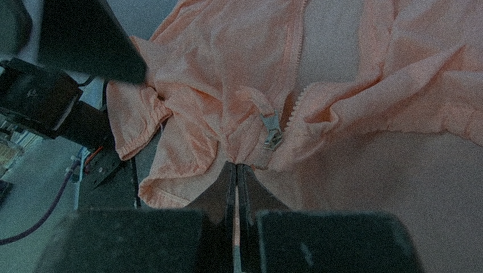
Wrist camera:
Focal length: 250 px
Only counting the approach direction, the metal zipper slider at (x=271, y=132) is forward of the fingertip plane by 0.3 inches.
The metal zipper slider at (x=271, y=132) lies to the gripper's right.
